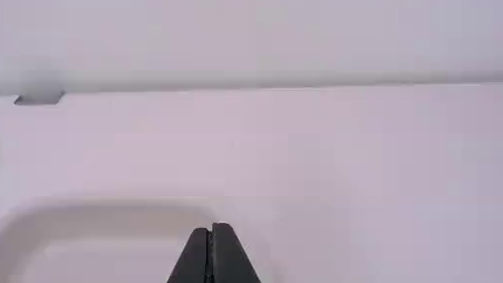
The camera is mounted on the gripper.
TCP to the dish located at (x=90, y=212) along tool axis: 187 millimetres
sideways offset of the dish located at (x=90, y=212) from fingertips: 105 millimetres to the left
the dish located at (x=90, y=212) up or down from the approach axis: down
